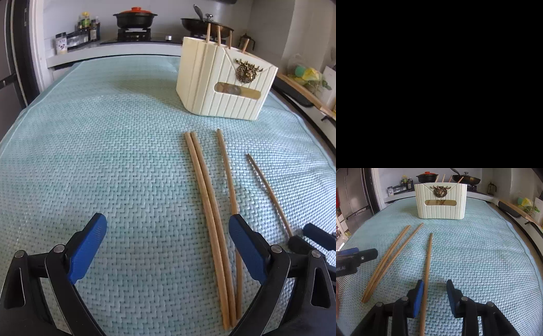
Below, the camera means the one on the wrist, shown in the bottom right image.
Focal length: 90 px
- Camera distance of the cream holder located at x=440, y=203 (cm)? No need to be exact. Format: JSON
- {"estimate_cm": 24}
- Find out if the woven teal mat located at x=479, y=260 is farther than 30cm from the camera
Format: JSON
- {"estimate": false}
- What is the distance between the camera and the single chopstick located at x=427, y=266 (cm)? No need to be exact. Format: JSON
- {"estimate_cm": 15}
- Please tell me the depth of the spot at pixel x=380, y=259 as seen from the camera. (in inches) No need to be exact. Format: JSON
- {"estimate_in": 6}
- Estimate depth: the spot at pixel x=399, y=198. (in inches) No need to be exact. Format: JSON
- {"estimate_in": 25}
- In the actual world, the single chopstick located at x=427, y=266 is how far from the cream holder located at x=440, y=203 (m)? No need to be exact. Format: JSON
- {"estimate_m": 0.20}
